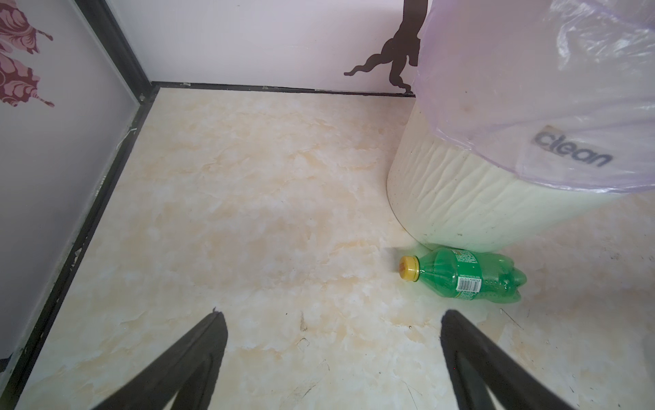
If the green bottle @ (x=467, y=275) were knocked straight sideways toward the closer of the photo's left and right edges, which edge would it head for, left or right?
right
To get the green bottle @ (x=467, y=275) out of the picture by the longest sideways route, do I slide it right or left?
left
